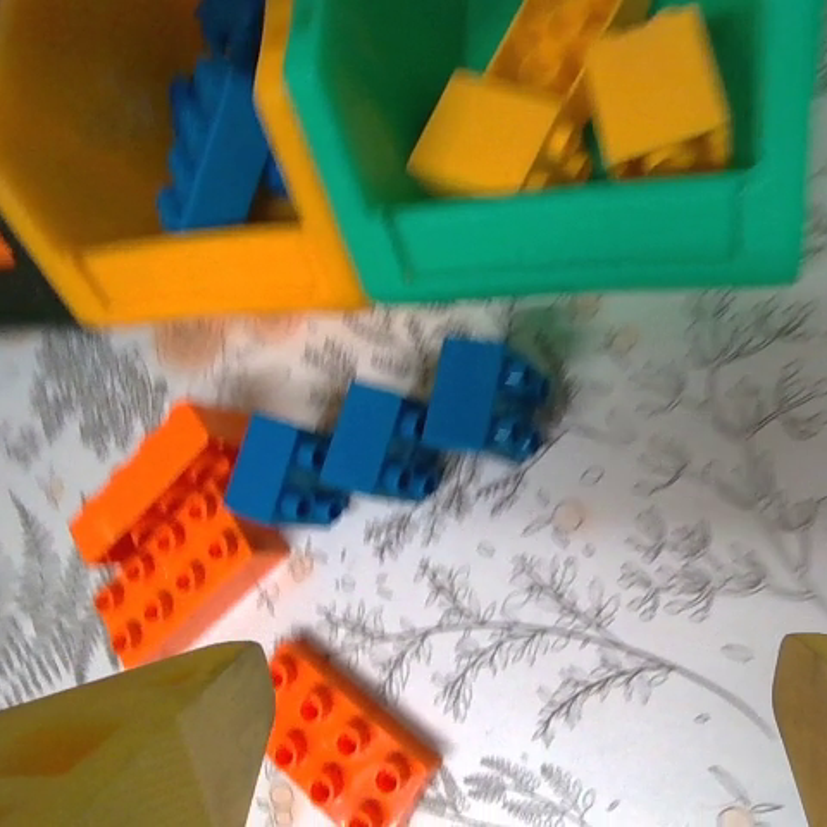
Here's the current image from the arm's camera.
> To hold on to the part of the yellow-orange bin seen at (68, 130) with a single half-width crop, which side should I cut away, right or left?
right
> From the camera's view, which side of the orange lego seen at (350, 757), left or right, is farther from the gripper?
left
